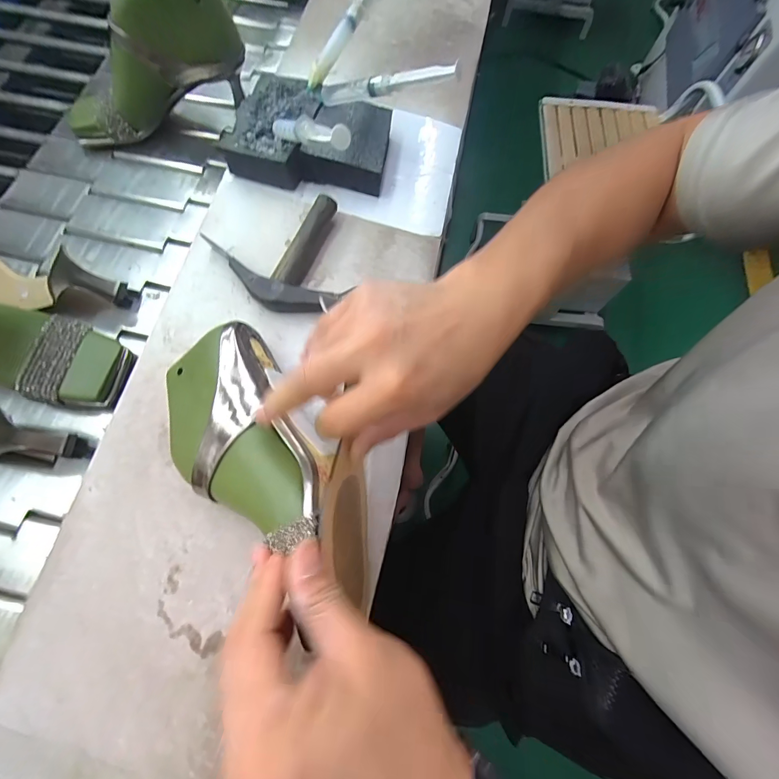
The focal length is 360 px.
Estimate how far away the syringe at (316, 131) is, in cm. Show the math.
Edge pixels: (272, 124), (351, 138)
Real size: about 7.1 cm
Apparent size = sqrt((351 - 272)^2 + (138 - 124)^2) = 80 px
Depth = focal length * real size / apparent size = 360 * 7.1 / 80 = 31.9 cm
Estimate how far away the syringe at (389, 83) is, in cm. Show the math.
Edge pixels: (320, 97), (459, 71)
Real size: about 13.8 cm
Apparent size = sqrt((459 - 320)^2 + (97 - 71)^2) = 141 px
Depth = focal length * real size / apparent size = 360 * 13.8 / 141 = 35.2 cm
